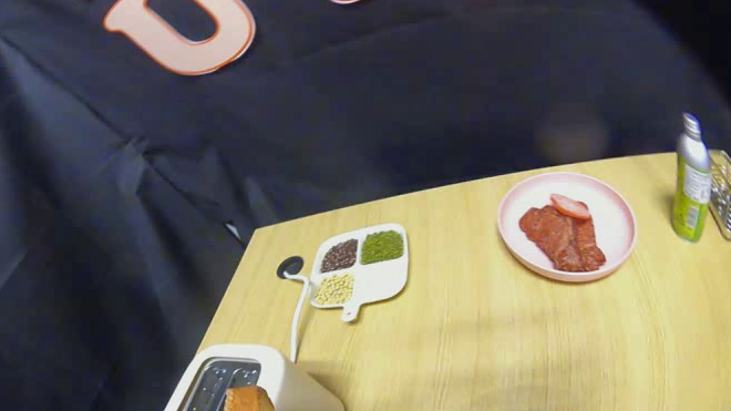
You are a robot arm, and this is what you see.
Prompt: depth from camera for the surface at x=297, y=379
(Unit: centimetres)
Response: 27.0

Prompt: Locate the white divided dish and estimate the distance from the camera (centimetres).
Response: x=367, y=269, 55.0 cm

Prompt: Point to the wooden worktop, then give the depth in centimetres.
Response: x=520, y=349, 36.6 cm

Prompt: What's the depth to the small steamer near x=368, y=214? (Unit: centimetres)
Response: Not in the image.

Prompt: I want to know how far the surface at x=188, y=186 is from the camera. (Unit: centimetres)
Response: 97.2

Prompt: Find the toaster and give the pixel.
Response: x=287, y=393

